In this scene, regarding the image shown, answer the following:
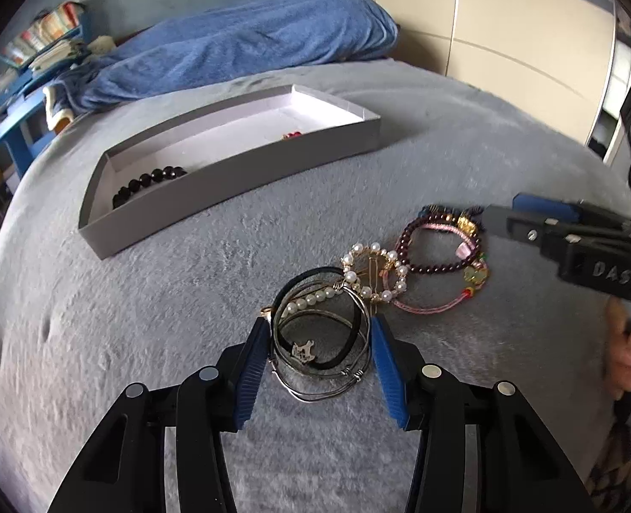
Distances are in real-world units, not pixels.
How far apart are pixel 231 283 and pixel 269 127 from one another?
233mm

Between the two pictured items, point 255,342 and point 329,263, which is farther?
point 329,263

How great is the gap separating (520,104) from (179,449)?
149.1cm

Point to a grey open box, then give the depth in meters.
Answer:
(236, 177), 0.194 meters

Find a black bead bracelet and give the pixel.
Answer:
[148, 182]

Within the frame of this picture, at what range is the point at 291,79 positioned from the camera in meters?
0.524

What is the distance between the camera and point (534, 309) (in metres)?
0.127

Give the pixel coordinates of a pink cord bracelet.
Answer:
(436,305)

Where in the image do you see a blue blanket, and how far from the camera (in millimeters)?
[244, 44], 665 millimeters

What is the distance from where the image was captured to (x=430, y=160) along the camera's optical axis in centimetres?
24.9

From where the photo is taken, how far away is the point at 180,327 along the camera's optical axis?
0.132 metres

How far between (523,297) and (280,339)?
0.157 metres

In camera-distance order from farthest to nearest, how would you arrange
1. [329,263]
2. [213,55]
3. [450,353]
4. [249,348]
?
[213,55] → [329,263] → [450,353] → [249,348]

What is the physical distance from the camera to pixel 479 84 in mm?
967

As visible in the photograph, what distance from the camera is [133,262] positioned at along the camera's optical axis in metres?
0.164

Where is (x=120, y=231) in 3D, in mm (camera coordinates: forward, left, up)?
(160, 149, 19)

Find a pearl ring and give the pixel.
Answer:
(374,270)

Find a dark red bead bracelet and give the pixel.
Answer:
(427,249)

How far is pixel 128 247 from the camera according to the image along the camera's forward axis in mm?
174

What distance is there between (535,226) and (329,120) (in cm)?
27.4

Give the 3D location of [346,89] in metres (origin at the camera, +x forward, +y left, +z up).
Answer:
(0.457, -0.062, 0.341)

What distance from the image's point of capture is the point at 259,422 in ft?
0.328
